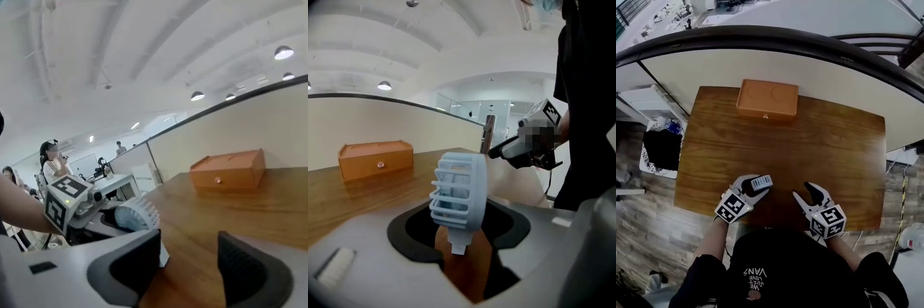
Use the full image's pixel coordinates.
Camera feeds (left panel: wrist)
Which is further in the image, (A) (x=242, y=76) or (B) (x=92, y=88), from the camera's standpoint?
(A) (x=242, y=76)

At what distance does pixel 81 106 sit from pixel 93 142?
5.041 ft

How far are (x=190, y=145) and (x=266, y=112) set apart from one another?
0.381 metres

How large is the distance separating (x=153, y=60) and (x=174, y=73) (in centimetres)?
104.6

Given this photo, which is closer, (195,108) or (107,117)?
(107,117)

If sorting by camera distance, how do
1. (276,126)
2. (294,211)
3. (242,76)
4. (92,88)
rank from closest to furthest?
(294,211), (276,126), (92,88), (242,76)

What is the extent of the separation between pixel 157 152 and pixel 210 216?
67.5 centimetres

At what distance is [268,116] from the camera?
0.287m

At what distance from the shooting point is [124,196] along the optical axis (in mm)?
2516

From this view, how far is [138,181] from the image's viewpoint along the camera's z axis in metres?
1.139

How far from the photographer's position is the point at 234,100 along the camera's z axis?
14.71 inches

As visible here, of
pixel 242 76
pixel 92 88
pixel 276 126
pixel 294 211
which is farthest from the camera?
pixel 242 76

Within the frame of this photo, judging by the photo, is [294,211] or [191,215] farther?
[191,215]

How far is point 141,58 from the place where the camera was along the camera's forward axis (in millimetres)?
3269

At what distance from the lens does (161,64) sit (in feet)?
12.107

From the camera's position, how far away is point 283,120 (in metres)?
0.251

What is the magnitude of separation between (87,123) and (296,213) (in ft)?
14.287

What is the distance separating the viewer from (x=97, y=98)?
3.732 m

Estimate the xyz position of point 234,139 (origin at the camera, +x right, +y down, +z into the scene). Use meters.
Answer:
(0.297, -0.061, 0.411)

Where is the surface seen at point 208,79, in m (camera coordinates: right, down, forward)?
(2.060, -3.147, 4.534)

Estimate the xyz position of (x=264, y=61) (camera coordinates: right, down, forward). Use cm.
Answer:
(378.4, -367.3, 303.4)

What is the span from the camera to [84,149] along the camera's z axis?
15.418ft

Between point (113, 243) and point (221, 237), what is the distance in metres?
0.074
